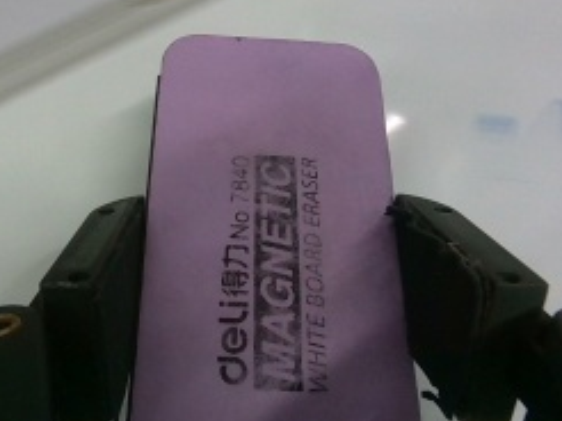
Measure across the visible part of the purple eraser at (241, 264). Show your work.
Physical size ≈ 4.4 cm
Opposite edges: (145, 264), (396, 264)
Size in pixels = 396 − 145 = 251 px
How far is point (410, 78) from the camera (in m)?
0.15
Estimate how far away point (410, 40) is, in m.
0.15
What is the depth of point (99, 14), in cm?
15.8
